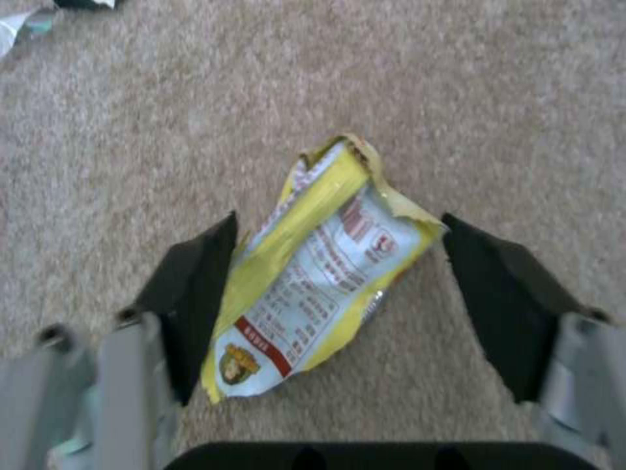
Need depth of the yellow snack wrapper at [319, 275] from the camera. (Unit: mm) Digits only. 119
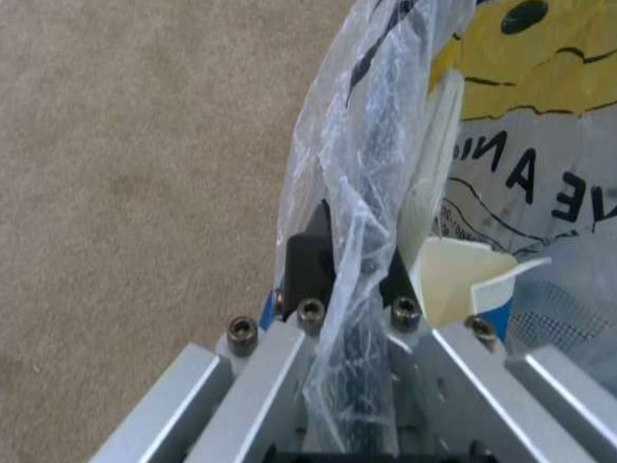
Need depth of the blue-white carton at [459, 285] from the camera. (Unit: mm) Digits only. 207
